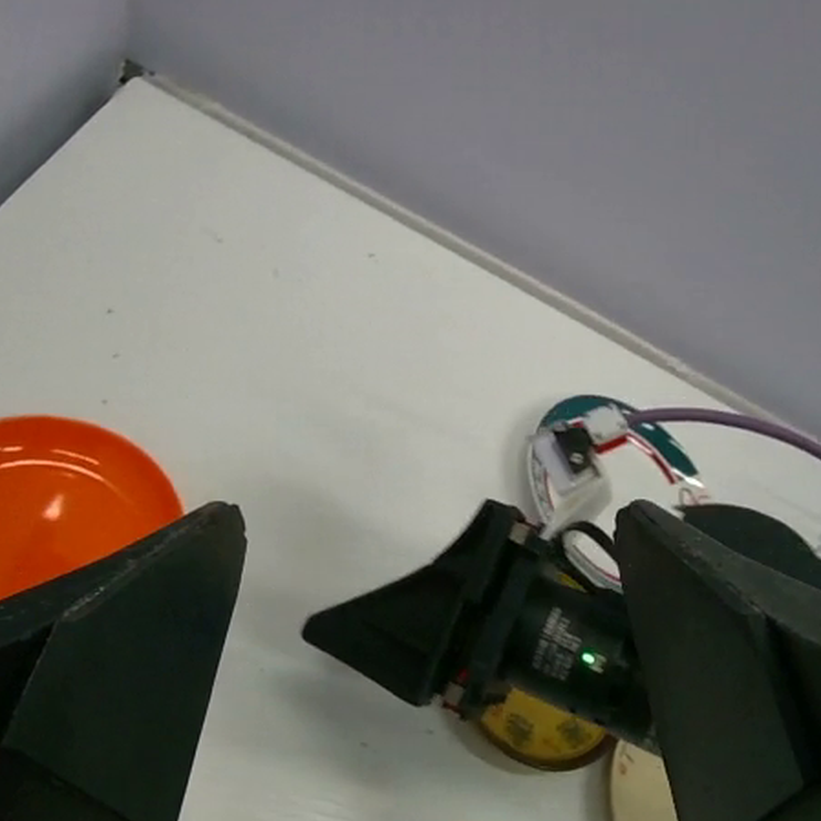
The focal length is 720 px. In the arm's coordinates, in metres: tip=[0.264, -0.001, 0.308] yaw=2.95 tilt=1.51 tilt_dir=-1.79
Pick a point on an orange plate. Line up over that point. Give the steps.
Orange plate: pixel (15, 501)
Going straight down, the gripper lands at: (185, 770)
Offset right in the image ≈ -0.118 m
Offset up in the image ≈ 0.127 m
Image right, in the arm's axes = (cos(yaw), sin(yaw)) = (cos(2.95), sin(2.95)) = (-0.982, 0.190)
Image up, in the arm's axes = (-sin(yaw), cos(yaw)) = (-0.190, -0.982)
Move = offset right × image right + offset up × image up = -0.118 × (-0.982, 0.190) + 0.127 × (-0.190, -0.982) = (0.092, -0.147) m
New position = tip + move = (0.264, -0.001) + (0.092, -0.147) = (0.356, -0.148) m
Distance to move = √(0.092² + (-0.147)²) = 0.173 m
Lined up before moving (within 0.02 m)? 0.173 ≥ 0.02, so no
